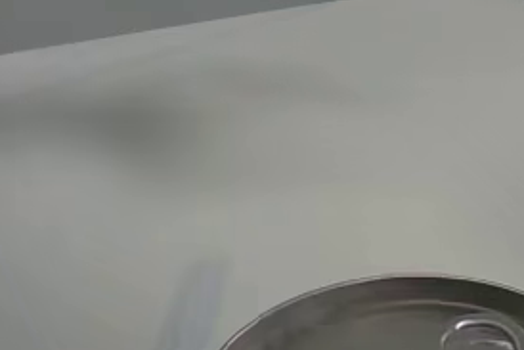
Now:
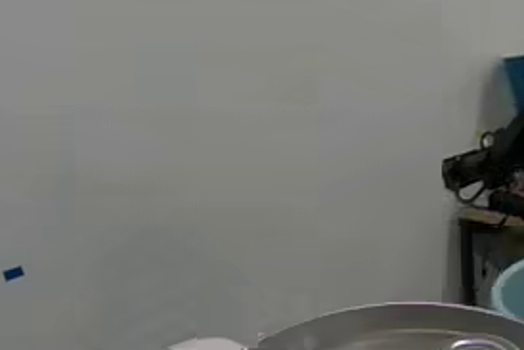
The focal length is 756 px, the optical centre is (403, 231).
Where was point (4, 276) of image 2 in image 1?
out of view
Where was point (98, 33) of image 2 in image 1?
out of view
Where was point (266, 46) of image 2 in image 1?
out of view
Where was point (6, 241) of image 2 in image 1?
out of view
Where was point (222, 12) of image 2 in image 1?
out of view
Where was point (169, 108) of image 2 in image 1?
out of view
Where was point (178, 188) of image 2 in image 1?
out of view
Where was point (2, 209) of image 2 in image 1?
out of view
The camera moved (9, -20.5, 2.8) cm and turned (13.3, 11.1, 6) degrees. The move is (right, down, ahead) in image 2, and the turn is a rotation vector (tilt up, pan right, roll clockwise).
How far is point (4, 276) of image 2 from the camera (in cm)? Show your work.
Match in image 1: out of view, so can't triangulate
Depth ≈ 122.9 cm
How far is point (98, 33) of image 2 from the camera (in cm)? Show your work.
Match in image 1: out of view, so can't triangulate
Depth ≈ 127.8 cm
